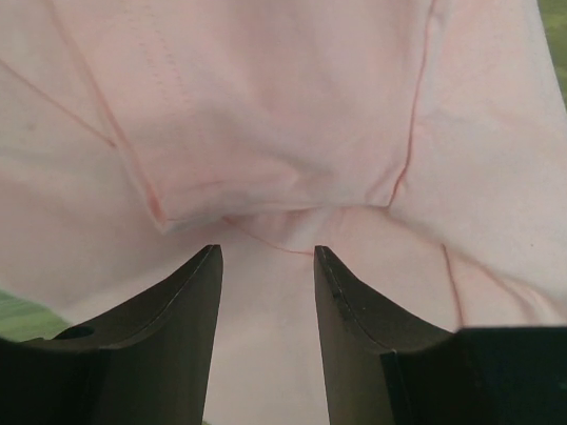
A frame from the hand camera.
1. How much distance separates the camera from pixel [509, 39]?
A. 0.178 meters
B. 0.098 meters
A
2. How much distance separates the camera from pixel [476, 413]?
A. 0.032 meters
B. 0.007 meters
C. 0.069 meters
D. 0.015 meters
A
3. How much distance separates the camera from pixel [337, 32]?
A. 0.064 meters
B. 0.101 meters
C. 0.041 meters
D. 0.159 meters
D
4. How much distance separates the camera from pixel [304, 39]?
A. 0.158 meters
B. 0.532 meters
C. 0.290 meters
A
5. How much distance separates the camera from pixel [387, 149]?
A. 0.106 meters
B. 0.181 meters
B
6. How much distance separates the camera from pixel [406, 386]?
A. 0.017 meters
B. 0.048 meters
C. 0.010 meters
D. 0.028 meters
B
